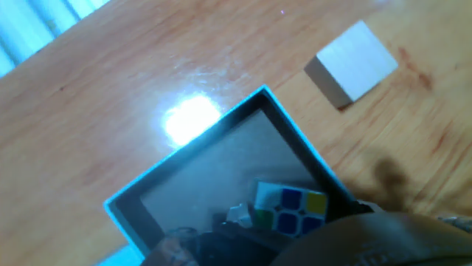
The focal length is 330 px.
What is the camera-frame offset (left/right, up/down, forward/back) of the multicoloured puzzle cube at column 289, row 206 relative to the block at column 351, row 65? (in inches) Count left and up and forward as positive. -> (2.1, -4.4, -0.7)
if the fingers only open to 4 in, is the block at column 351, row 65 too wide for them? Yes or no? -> no
